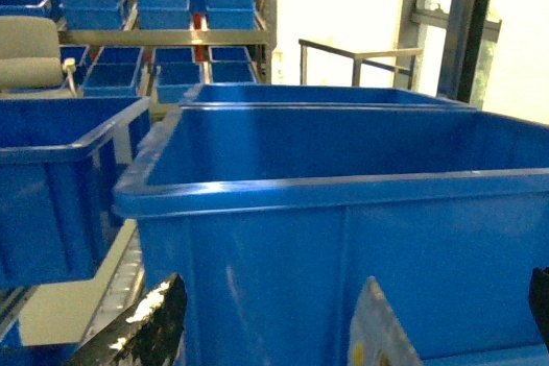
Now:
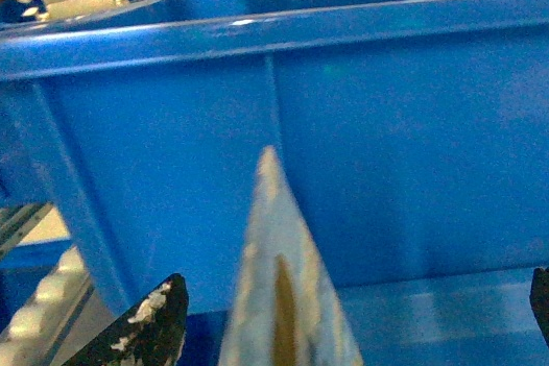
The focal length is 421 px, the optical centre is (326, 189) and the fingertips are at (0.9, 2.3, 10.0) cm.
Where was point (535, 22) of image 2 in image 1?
[499, 193]
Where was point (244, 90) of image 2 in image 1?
[325, 227]
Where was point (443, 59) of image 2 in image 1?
[445, 211]
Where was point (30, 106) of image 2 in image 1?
[174, 233]
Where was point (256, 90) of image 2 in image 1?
[333, 228]
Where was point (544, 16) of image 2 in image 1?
[503, 189]
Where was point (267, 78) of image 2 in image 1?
[344, 221]
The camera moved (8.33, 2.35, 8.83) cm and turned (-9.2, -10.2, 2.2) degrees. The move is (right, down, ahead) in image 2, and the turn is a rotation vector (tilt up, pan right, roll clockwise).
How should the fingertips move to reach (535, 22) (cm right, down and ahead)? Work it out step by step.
Match in image 1: (499, 193)
Lens distortion: small
With the camera's turn undone = (499, 193) rotated by (9.2, 10.2, -2.2) degrees = (597, 113)
Parallax in y = 113 − 22 = 91 px
Pixels from centre = 113 − 189 = -76 px
Depth = (focal length × move down − pixels from centre × move ahead) / parallax = (421 × 2.35 − (-76) × 8.83) / 91 = (989.35 − (-671.08)) / 91 = 1660.43 / 91 = 18.2 cm
Right of the camera ≈ 9.2 cm
Down from the camera ≈ -7.3 cm
From the fingertips = (right, down, depth) − fingertips = (9.2, -7.3, 18.2) − (0.9, 2.3, 10.0) = (8.3, -9.6, 8.2) cm
Between the fingers? no
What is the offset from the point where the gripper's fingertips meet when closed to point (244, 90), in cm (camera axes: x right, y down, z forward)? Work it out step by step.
Match in image 1: (325, 227)
Lens distortion: small
With the camera's turn undone = (325, 227) rotated by (9.2, 10.2, -2.2) degrees = (401, 158)
Parallax in x = 401 − 244 = 157 px
Pixels from centre = 401 − 326 = 75 px
Depth = (focal length × move right − pixels from centre × move ahead) / parallax = (421 × 8.33 − 75 × 8.83) / 157 = (3506.93 − 662.25) / 157 = 2844.68 / 157 = 18.1 cm
Right of the camera = (x − centre x) × depth / focal length = (244 − 326) × 18.1 / 421 = -3.5 cm
Down from the camera = (y − centre y) × depth / focal length = (90 − 189) × 18.1 / 421 = -4.3 cm
From the fingertips = (right, down, depth) − fingertips = (-3.5, -4.3, 18.1) − (0.9, 2.3, 10.0) = (-4.4, -6.6, 8.1) cm
Between the fingers? no
